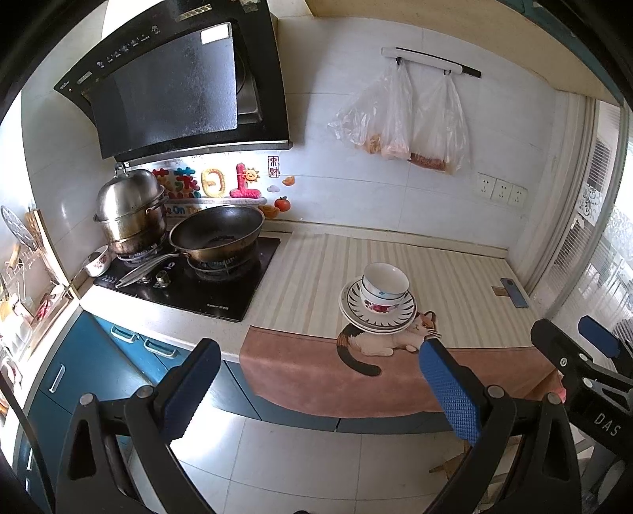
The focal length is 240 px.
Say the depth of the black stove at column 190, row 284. 0.717 m
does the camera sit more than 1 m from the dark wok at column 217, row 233 No
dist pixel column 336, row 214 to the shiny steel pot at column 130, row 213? 0.777 m
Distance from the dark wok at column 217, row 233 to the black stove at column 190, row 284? 0.213 m
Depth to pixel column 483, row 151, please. 0.662 m
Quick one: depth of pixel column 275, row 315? 0.648 m
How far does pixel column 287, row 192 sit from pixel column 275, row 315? 0.489 m
